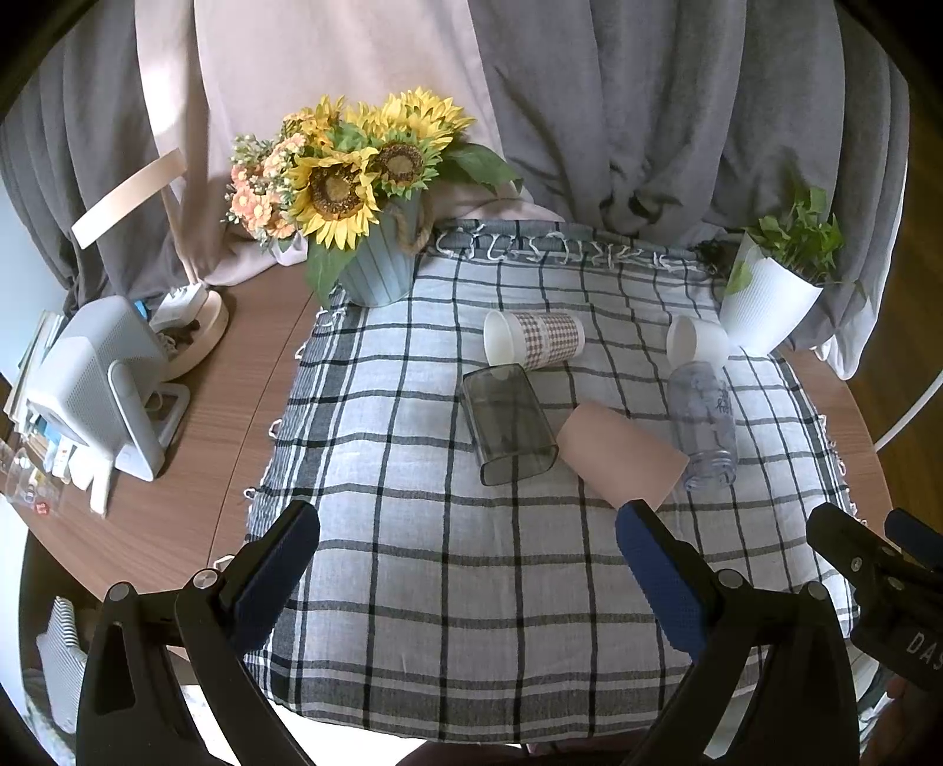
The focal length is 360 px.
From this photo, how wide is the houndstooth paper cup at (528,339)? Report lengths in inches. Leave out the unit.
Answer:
2.2
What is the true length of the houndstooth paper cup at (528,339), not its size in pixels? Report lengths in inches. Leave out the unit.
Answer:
4.2
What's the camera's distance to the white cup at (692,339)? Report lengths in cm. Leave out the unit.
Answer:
34.8
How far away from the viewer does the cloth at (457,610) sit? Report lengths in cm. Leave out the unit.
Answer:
24.8
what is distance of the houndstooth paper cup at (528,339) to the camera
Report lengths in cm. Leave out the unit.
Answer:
33.9
